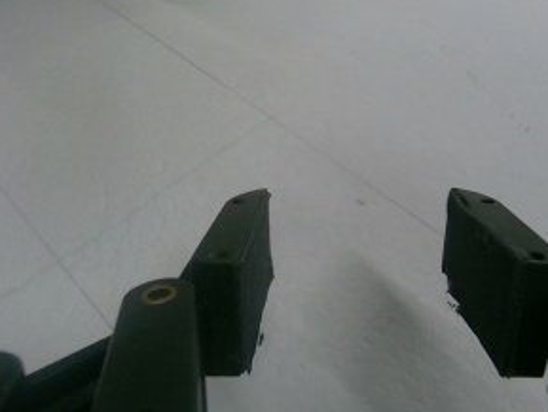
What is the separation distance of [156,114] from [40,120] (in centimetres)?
4.6

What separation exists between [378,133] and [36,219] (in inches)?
5.07

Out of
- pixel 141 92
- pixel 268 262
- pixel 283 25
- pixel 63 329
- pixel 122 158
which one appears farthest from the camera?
pixel 283 25

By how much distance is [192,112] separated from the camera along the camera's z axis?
0.583ft

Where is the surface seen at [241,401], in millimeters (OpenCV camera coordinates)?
(-8, 52, 112)

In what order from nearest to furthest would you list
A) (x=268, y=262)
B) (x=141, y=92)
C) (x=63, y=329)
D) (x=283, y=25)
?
(x=268, y=262) → (x=63, y=329) → (x=141, y=92) → (x=283, y=25)

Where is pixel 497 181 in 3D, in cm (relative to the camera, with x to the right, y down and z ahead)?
(8.6, -0.9, 14.9)

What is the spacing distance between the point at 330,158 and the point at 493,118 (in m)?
0.076

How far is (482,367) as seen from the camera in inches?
4.39

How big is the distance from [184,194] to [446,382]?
10.5 cm

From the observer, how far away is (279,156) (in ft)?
0.529

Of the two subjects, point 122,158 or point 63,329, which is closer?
point 63,329

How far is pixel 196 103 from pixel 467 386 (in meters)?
0.147

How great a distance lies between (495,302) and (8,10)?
0.873ft

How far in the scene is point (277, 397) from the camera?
0.366ft

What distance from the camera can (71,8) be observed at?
0.228 m

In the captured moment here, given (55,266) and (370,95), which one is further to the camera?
(370,95)

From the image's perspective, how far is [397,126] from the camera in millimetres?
168

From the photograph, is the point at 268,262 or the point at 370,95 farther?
the point at 370,95

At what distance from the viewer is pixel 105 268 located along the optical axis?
13.8cm

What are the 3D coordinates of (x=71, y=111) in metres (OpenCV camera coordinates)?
(-0.084, -0.040, 0.182)

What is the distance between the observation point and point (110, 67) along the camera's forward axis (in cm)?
19.8

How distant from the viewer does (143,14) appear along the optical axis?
22.3cm
